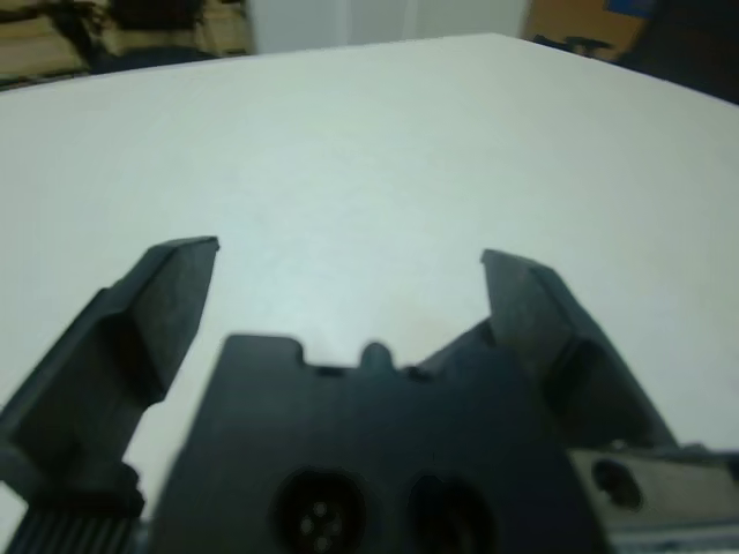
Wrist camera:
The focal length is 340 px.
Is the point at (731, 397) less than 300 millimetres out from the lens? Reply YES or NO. YES.
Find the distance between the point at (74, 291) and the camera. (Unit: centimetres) 19.8 centimetres.
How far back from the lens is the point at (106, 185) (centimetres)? 26.4 centimetres.
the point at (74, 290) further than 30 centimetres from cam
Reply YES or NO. NO.
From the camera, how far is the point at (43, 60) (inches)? 65.6 inches.
